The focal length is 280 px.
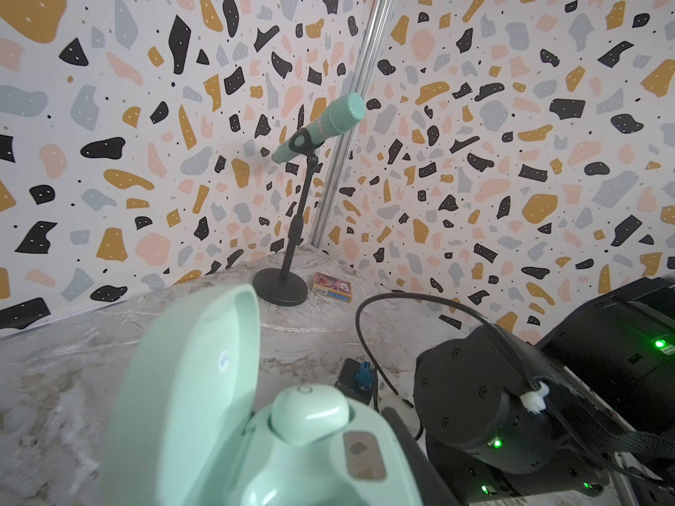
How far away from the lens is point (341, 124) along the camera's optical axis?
42.1 centimetres

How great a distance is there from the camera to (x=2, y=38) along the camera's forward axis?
242 millimetres

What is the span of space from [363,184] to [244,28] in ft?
1.509

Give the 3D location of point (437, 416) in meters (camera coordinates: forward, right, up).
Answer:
(0.167, 0.058, -0.090)

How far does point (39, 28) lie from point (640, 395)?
535 millimetres

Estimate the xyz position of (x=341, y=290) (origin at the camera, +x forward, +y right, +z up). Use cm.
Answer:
(62.9, 0.6, -8.0)

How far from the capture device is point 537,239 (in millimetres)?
666

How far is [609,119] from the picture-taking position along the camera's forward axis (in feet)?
1.939

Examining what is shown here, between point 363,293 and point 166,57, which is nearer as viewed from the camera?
point 166,57

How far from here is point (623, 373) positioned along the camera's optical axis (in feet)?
0.567

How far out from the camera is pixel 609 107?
0.589 meters

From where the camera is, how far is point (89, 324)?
1.152 feet

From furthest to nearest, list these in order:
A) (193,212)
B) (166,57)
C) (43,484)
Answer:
(193,212) → (166,57) → (43,484)

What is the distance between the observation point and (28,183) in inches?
11.44

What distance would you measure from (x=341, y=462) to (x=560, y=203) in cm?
75.6

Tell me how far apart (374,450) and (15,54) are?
421 mm

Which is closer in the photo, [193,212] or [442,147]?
[193,212]

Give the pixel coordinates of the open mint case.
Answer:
(269, 460)
